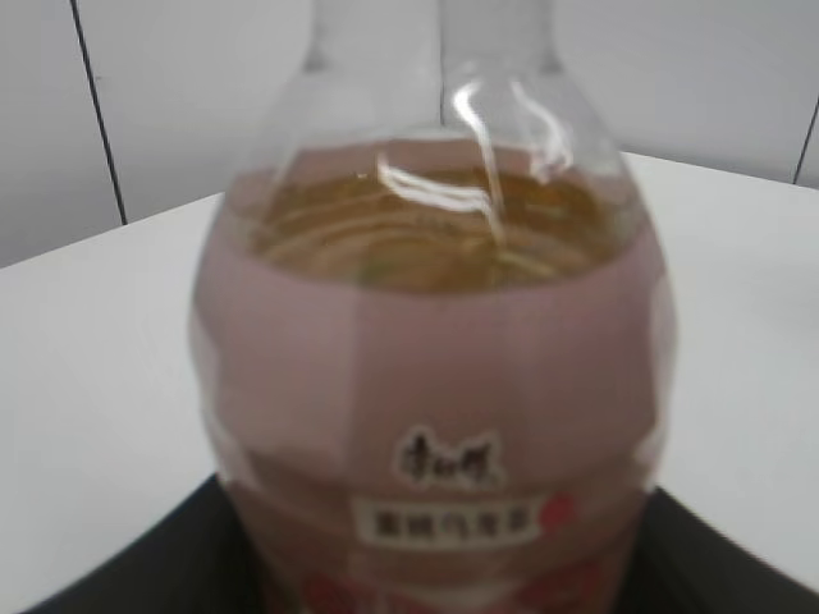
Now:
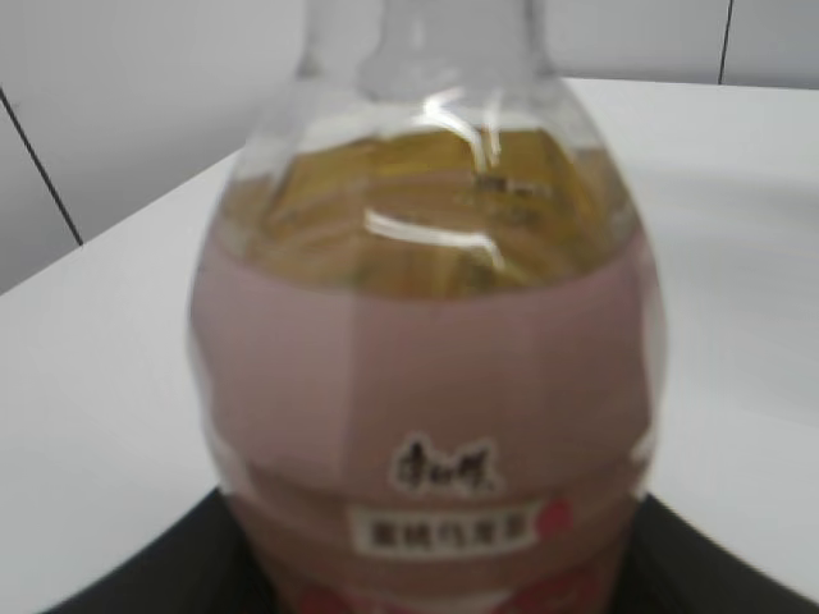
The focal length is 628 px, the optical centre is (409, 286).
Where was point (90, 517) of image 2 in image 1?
[81, 483]
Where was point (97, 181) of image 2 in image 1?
[157, 170]
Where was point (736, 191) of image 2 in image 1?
[812, 282]
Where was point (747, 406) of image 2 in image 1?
out of view
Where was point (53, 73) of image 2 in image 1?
[140, 58]
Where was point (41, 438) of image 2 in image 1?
[48, 395]
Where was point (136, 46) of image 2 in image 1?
[223, 50]
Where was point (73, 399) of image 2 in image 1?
[89, 364]
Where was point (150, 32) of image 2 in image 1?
[239, 40]
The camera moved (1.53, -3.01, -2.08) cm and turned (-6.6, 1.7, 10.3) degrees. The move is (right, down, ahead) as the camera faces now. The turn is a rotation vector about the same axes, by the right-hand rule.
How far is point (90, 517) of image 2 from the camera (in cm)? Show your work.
Match in image 1: (81, 483)
Lens distortion: small
Corrected for the turn = (81, 483) rotated by (6.6, -1.7, -10.3) degrees = (102, 464)
Disparity in y = 464 - 517 = -53 px
Pixels from centre = 464 - 286 = 178 px
Depth = (focal length · move down - pixels from centre · move ahead) / disparity = (628 · (-3.01) - 178 · (-2.08)) / (-53) = (-1890.28 - (-370.24)) / (-53) = -1520.04 / (-53) = 28.7 cm
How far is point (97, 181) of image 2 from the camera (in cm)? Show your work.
Match in image 1: (157, 170)
Lens distortion: small
Corrected for the turn = (157, 170) rotated by (6.6, -1.7, -10.3) degrees = (105, 143)
Disparity in y = 143 - 181 = -38 px
Pixels from centre = 143 - 286 = -143 px
Depth = (focal length · move down - pixels from centre · move ahead) / disparity = (628 · (-3.01) - (-143) · (-2.08)) / (-38) = (-1890.28 - 297.44) / (-38) = -2187.72 / (-38) = 57.6 cm
